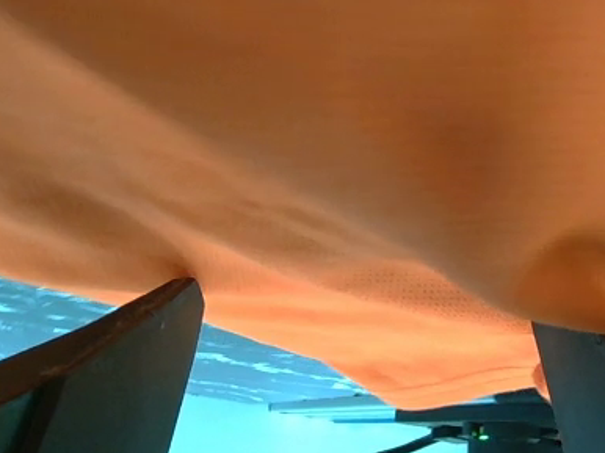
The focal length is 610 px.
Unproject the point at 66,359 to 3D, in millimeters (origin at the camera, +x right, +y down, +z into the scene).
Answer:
(-35, 20, 95)

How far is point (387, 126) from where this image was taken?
0.102 meters

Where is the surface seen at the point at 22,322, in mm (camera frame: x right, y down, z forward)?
(-129, 44, 299)

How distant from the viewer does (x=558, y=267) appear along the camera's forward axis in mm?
118

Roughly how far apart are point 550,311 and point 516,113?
0.160 feet

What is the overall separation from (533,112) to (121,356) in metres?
0.078

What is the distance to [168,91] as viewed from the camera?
10.6cm

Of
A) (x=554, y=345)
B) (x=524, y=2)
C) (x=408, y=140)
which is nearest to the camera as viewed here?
(x=524, y=2)

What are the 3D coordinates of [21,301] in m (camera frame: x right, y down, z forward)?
(-0.110, 0.029, 0.254)

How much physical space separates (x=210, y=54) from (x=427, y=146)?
3.9 cm

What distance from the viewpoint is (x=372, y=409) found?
0.478m

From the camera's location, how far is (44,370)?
0.091 metres

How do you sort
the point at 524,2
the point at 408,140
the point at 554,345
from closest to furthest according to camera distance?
the point at 524,2 < the point at 408,140 < the point at 554,345

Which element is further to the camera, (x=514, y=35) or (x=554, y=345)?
(x=554, y=345)

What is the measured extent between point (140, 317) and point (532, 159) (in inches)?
2.98

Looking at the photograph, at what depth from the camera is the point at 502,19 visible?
81mm

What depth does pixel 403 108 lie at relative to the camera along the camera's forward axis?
0.099m

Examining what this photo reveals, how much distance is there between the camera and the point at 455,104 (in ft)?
0.313

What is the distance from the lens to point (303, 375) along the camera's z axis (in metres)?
0.348

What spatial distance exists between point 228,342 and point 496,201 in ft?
0.633

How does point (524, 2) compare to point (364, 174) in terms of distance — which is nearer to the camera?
point (524, 2)

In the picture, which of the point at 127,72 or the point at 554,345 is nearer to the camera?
the point at 127,72
